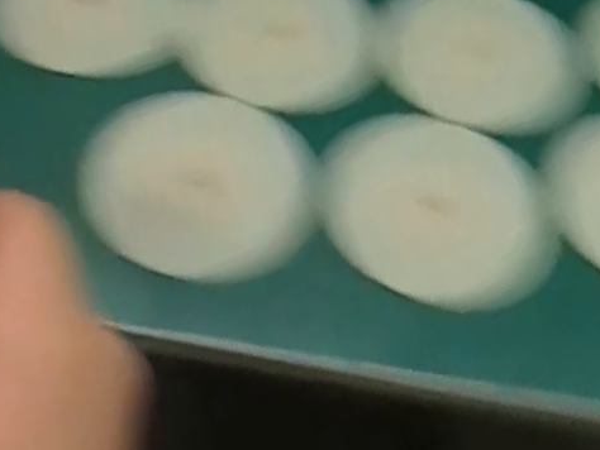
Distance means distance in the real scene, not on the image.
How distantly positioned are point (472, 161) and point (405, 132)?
32 mm

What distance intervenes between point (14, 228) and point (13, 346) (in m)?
0.03

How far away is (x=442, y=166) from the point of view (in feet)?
1.20

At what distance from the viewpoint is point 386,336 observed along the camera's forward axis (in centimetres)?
35.5

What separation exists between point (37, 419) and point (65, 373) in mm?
11

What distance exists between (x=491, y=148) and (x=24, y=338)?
0.23 meters

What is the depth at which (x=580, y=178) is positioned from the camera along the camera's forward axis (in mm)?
368

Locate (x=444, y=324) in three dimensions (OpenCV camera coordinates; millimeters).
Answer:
(59, 40, 352)

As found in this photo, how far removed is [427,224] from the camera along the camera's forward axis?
0.36 meters

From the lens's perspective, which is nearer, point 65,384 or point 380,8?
point 65,384

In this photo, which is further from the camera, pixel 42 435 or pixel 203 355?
pixel 203 355

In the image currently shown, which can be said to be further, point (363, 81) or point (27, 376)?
point (363, 81)

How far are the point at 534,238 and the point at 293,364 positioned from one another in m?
0.11

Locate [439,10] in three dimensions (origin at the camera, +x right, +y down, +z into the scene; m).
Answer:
(0.068, -0.104, 0.411)

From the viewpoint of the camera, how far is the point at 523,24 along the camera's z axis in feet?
1.37

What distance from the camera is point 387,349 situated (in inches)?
13.97

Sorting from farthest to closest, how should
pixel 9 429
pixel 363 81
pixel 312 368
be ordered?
pixel 363 81
pixel 312 368
pixel 9 429

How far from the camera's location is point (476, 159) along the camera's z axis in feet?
1.20

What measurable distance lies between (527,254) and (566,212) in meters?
0.03

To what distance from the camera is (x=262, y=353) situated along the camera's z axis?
12.86 inches

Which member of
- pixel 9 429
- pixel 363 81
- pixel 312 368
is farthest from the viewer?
pixel 363 81

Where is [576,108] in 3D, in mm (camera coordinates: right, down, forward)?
(126, -53, 390)

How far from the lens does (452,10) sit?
41.3 cm
